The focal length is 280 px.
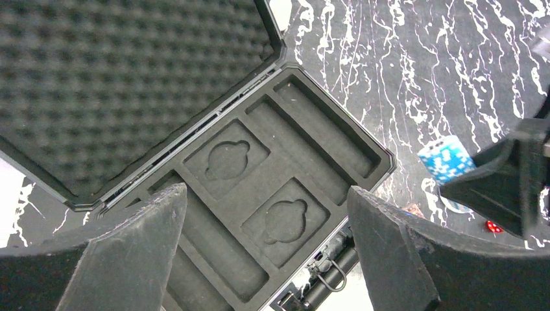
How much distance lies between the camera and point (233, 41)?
14.50 inches

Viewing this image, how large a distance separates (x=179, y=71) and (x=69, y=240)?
303 millimetres

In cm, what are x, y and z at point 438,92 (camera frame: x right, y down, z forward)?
(28.6, -11.1, 47.1)

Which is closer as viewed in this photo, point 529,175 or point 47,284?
point 47,284

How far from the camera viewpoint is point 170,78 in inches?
13.40

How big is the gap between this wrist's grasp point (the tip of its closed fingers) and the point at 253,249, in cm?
19.5

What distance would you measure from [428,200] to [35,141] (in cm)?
50.2

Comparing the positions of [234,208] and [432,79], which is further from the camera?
[432,79]

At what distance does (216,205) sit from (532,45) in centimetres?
64.5

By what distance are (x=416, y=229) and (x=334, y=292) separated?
32.6 centimetres

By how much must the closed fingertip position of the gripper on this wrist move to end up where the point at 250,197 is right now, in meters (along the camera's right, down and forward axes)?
(-0.021, 0.030, 0.189)

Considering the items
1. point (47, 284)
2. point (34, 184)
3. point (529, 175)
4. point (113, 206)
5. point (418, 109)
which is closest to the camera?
point (47, 284)

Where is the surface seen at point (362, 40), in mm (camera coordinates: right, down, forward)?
(162, -205, 485)

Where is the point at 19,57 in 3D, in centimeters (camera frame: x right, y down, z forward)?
(-23.4, -9.4, 25.9)

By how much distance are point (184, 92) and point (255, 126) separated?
9.9 centimetres

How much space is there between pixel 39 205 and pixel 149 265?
1.194 ft

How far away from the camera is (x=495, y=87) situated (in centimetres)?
48.5

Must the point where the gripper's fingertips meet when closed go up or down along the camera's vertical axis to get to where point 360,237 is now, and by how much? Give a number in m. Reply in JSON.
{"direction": "down", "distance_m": 0.018}

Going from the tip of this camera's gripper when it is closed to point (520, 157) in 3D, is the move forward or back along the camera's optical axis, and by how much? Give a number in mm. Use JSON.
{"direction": "forward", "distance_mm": 36}

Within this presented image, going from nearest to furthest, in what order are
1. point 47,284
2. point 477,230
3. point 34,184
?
point 47,284, point 34,184, point 477,230

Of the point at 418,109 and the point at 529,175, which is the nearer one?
the point at 529,175

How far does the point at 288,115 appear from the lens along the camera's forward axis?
37.5cm

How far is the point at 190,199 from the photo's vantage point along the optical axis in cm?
35.2

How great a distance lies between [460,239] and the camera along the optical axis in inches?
3.07

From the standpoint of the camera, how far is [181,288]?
0.32m

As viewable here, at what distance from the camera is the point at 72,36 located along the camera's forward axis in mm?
276

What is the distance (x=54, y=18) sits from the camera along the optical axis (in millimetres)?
264
